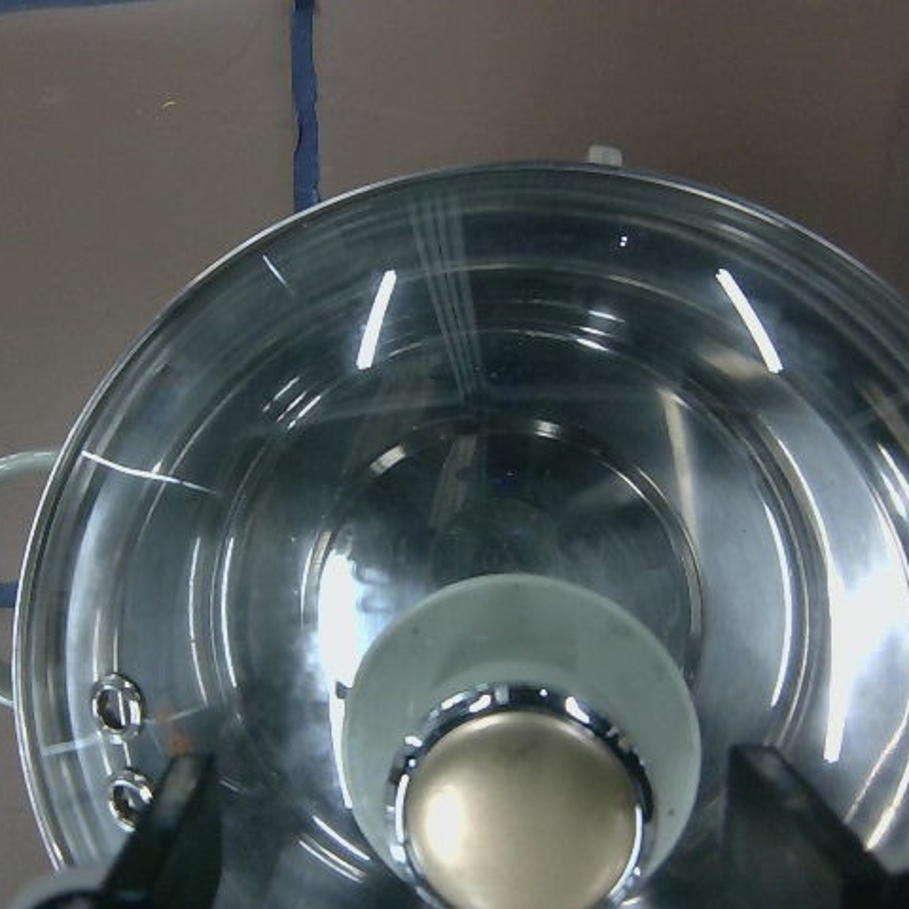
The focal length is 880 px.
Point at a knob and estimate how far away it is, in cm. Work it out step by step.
Pixel: (529, 815)
Edge pixels: (400, 809), (642, 809)
Apparent size = 642 - 400 = 242 px
True size ~ 4.0 cm
Distance from the camera = focal length * true size / apparent size = 880 * 4.0 / 242 = 14.5 cm
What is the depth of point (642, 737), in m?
0.15
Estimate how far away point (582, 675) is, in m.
0.15
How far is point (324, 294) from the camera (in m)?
0.22
